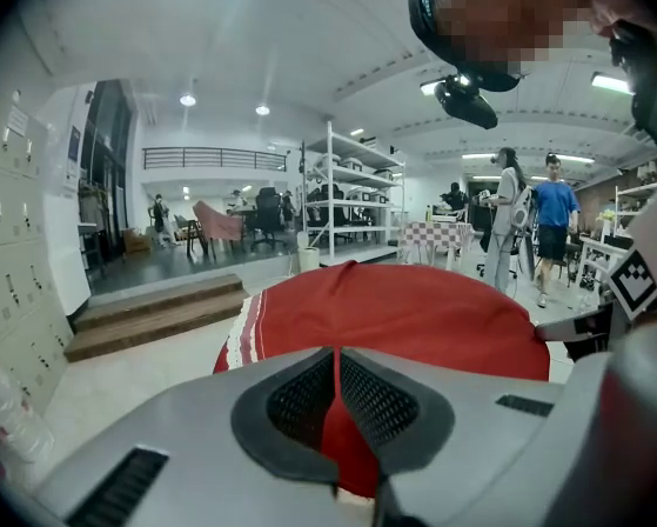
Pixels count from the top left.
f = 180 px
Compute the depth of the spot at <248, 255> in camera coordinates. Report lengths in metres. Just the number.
2.538
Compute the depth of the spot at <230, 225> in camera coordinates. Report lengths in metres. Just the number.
2.571
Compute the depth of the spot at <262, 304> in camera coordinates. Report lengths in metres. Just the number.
0.322
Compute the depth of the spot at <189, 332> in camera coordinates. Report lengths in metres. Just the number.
1.183
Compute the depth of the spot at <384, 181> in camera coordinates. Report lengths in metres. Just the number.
2.764
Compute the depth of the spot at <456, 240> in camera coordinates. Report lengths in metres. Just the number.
1.624
